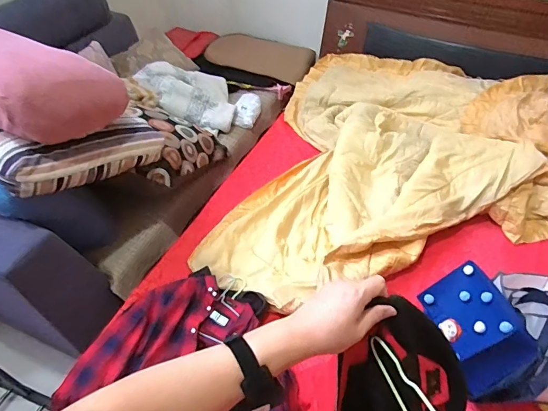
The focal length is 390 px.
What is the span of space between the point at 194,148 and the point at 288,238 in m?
0.55

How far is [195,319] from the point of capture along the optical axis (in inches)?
47.02

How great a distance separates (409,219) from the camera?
4.481ft

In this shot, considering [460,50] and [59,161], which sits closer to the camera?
[59,161]

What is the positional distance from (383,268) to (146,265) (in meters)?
0.93

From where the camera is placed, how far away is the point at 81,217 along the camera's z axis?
4.333 feet

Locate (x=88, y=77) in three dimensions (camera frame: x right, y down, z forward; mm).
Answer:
(-531, -367, 1165)

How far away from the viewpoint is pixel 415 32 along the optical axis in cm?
232.2

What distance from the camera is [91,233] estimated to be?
1.39 meters

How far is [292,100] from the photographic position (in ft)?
6.71

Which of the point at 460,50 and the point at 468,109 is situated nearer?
the point at 468,109

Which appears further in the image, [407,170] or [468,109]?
[468,109]

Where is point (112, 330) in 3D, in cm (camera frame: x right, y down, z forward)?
(-46.5, 36.3, 117.1)

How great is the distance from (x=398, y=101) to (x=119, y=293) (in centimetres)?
151.5

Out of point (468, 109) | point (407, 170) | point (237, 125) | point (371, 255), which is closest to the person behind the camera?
point (371, 255)

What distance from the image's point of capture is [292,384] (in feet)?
3.35

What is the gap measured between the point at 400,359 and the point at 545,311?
771mm

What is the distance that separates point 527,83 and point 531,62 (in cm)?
44.9

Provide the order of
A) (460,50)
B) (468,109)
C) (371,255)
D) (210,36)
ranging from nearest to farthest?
(371,255) → (468,109) → (460,50) → (210,36)

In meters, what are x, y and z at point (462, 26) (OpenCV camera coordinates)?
(1.117, -1.058, 2.251)

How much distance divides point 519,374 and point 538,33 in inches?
78.59

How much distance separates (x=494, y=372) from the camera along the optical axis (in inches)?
36.43

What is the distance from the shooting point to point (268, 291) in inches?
49.55
